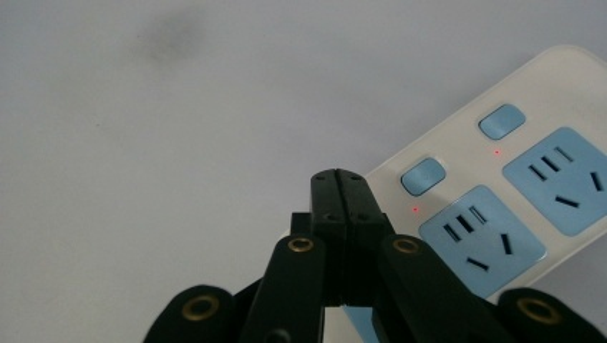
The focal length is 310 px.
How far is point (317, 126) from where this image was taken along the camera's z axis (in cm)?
18.2

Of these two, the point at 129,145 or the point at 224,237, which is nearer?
the point at 224,237

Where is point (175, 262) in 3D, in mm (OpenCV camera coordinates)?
(-72, 52, 175)

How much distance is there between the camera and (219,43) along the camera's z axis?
222mm

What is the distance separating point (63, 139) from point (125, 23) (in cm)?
10.6

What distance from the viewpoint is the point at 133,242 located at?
18.6 cm

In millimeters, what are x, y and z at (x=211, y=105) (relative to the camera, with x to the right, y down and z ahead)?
(-61, -44, 205)

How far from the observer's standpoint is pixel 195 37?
0.229m

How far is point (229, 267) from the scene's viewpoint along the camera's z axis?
16.6cm

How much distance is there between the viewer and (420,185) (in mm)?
132

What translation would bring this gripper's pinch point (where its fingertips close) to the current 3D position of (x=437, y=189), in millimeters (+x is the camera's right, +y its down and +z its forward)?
(47, 1, 17)

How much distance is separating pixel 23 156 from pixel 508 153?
31.3 cm

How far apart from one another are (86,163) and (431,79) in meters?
0.232

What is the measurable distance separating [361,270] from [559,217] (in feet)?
0.301

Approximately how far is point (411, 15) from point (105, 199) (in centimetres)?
22.8

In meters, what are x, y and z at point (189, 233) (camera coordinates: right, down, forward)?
(-0.065, 0.036, 0.179)

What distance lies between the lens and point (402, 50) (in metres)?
0.186

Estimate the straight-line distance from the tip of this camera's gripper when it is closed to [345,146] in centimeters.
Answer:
6.6

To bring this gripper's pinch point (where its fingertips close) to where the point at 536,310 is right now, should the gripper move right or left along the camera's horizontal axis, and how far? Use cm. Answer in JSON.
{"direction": "right", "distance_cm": 3.2}

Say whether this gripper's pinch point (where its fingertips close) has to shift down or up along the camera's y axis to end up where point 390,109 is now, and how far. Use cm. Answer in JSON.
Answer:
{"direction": "up", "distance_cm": 4.1}

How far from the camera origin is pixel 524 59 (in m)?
0.168

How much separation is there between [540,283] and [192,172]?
187mm

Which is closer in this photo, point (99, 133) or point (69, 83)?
point (99, 133)

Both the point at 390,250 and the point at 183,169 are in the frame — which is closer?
the point at 390,250

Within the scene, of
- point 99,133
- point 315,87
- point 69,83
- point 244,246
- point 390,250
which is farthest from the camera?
point 69,83

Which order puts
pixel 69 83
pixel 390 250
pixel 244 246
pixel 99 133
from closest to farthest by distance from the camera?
pixel 390 250, pixel 244 246, pixel 99 133, pixel 69 83

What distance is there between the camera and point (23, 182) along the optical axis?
0.734 ft
